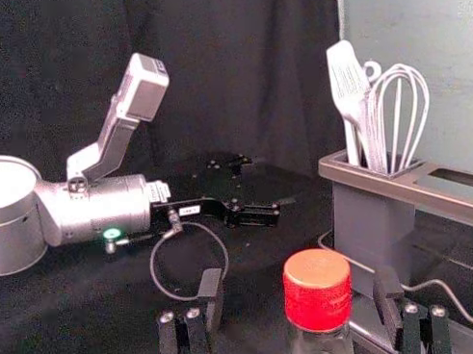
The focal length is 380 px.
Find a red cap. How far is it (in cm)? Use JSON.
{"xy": [318, 290], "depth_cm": 15.4}
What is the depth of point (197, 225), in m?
0.535
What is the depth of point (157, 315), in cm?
39.2
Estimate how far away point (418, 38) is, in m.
0.810
